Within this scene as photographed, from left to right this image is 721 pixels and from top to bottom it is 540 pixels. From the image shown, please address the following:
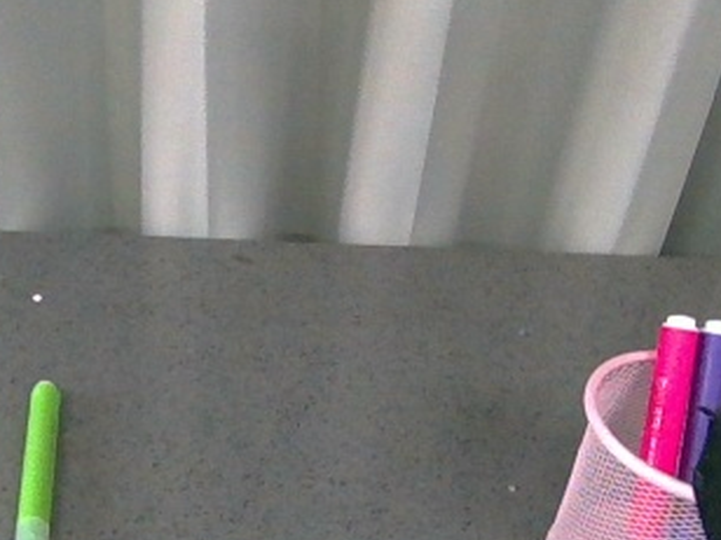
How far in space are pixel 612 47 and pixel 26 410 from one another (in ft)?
1.470

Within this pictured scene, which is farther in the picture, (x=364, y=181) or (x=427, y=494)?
(x=364, y=181)

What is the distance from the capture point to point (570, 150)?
2.323ft

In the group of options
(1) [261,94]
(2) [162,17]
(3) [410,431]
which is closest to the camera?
(3) [410,431]

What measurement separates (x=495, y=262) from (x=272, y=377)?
0.719ft

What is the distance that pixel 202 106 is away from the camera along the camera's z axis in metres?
0.595

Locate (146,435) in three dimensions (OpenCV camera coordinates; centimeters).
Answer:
(-11.5, 8.9, 49.2)

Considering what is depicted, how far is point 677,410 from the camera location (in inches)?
14.98

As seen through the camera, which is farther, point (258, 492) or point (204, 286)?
point (204, 286)

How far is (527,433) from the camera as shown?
536mm

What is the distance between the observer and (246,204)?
2.175 feet

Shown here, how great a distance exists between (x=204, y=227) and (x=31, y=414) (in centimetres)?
21.5

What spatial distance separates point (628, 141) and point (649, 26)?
0.080m

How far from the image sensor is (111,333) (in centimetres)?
56.4

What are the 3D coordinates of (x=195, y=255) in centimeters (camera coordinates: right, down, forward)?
(-11.7, -1.0, 65.1)

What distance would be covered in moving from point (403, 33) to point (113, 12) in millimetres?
195

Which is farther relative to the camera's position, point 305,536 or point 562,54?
point 562,54

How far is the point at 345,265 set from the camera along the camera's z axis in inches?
26.20

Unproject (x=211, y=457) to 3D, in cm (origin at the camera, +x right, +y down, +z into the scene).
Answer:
(-7.8, 9.8, 48.5)

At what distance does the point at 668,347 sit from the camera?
0.386 m

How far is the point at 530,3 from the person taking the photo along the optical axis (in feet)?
2.072

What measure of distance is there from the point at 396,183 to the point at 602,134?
151 mm

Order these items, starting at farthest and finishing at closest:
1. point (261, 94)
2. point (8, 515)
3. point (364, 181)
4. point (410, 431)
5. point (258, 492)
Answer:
point (364, 181), point (261, 94), point (410, 431), point (258, 492), point (8, 515)
